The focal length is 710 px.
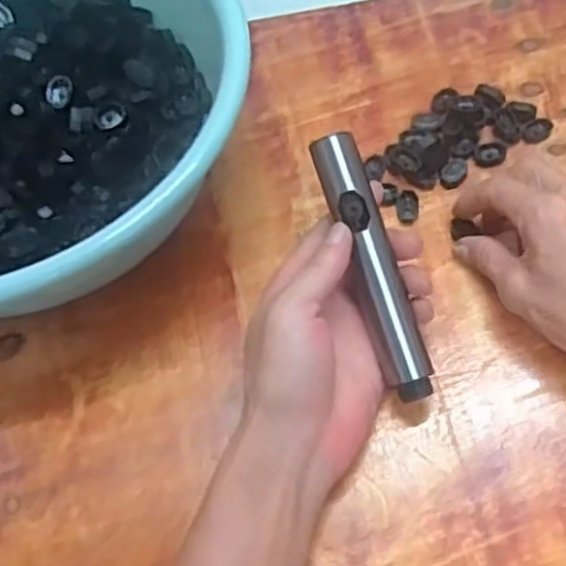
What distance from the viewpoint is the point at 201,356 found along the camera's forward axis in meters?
0.433

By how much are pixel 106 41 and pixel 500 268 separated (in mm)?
307

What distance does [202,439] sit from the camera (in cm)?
40.5

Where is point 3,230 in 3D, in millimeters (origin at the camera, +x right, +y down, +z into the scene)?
(-153, -29, 432)

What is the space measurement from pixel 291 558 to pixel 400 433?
0.308 feet

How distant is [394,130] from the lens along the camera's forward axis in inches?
19.23

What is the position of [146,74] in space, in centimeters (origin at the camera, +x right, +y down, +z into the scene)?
(-8.8, -14.1, 50.4)

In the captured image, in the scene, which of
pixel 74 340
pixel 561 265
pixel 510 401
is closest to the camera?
pixel 561 265

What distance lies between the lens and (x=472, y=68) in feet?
1.670

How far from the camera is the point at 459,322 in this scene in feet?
1.367

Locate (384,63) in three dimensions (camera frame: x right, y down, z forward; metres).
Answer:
(0.076, -0.162, 0.520)

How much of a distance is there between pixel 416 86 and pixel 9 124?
0.271m

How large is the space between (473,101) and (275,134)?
0.138 meters

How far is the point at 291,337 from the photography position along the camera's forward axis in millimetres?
348

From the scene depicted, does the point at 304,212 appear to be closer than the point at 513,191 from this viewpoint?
No

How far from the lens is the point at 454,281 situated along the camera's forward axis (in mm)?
429

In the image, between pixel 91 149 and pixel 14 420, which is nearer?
pixel 14 420

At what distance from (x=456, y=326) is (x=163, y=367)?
17.5cm

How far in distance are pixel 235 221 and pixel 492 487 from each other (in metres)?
0.230

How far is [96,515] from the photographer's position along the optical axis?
1.301 feet

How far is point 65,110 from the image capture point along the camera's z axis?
0.500 meters

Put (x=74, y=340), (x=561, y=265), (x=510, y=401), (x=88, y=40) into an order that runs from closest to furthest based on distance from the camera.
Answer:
1. (x=561, y=265)
2. (x=510, y=401)
3. (x=74, y=340)
4. (x=88, y=40)

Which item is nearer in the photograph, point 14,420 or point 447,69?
point 14,420
